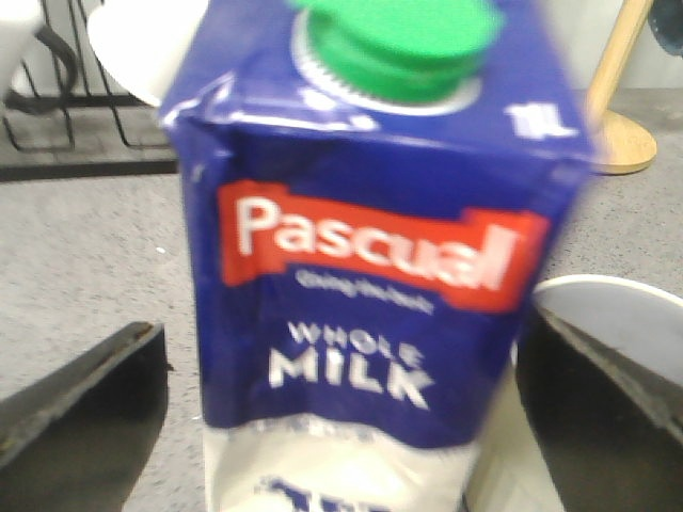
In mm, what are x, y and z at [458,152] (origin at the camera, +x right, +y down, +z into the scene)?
(18, -12, 80)

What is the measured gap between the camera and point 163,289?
318 mm

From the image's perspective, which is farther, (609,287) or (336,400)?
(609,287)

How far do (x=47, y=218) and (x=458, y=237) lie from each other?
36.0 cm

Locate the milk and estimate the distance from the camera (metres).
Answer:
(374, 300), 0.099 metres

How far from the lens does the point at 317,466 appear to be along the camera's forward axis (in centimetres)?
13.6

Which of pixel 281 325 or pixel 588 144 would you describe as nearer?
pixel 588 144

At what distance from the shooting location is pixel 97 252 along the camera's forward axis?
0.342 metres

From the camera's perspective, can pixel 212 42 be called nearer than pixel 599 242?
Yes

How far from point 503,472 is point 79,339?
0.739ft

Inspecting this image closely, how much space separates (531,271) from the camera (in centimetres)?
9.2

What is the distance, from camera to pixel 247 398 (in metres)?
0.119

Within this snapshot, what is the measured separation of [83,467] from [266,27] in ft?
0.253

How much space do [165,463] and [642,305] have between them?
8.13 inches

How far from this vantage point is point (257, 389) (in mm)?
118

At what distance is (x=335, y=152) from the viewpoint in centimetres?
8.1

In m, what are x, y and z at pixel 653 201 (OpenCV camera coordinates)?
(0.250, -0.025, 0.423)

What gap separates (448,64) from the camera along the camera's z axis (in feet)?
0.259
